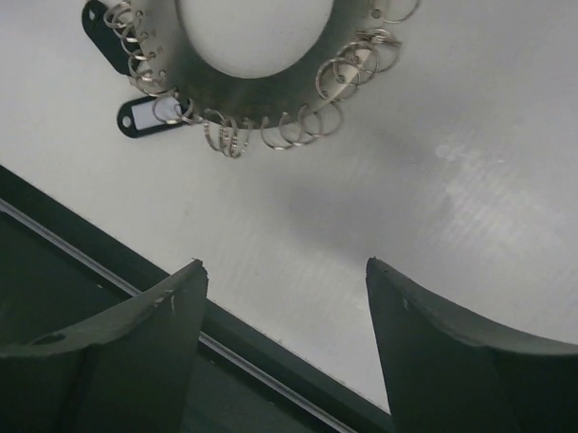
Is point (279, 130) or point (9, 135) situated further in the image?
point (9, 135)

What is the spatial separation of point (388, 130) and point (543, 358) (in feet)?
0.512

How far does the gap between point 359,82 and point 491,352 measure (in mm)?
156

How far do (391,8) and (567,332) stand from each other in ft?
0.599

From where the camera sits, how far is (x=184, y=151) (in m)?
0.219

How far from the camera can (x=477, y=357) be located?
0.202ft

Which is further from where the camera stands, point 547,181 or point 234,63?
point 234,63

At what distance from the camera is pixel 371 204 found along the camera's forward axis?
0.196 meters

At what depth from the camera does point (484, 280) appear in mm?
189

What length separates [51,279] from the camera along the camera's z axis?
261mm

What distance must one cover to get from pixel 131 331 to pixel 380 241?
14.7cm

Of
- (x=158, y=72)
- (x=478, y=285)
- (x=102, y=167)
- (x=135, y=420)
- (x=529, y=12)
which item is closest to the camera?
(x=135, y=420)

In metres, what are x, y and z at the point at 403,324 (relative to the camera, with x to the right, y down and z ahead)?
(0.032, 0.030, 0.101)

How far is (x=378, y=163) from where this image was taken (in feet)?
0.629

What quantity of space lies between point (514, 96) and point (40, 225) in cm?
30.4

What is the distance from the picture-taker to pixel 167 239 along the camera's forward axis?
234 millimetres

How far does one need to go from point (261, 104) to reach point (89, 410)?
16.7 cm

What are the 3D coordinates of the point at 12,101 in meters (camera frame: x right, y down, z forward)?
(-0.184, -0.076, 0.246)

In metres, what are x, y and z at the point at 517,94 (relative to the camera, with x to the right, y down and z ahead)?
(0.106, -0.057, 0.171)

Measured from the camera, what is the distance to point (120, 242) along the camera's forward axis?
245 mm

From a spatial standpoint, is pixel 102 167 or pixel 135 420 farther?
pixel 102 167

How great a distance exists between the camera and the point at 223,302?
9.16 inches

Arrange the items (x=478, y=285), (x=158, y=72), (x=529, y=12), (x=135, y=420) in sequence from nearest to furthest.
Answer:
1. (x=135, y=420)
2. (x=529, y=12)
3. (x=478, y=285)
4. (x=158, y=72)
